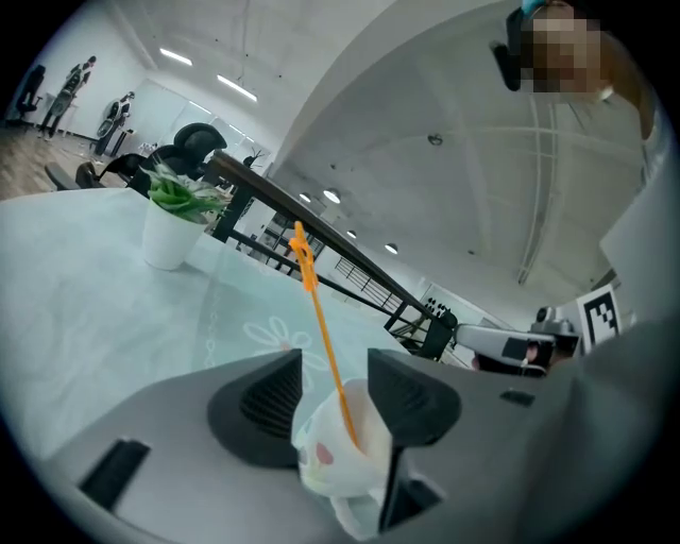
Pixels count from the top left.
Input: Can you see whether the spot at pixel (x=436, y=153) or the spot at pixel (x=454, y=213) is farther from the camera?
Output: I'd go with the spot at pixel (x=454, y=213).
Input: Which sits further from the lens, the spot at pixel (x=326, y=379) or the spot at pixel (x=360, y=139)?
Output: The spot at pixel (x=360, y=139) is further.
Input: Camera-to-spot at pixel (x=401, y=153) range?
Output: Estimated at 2.69 m.
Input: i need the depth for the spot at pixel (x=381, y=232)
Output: About 6.18 m from the camera.
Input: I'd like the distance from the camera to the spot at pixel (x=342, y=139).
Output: Somewhere near 3.15 m.
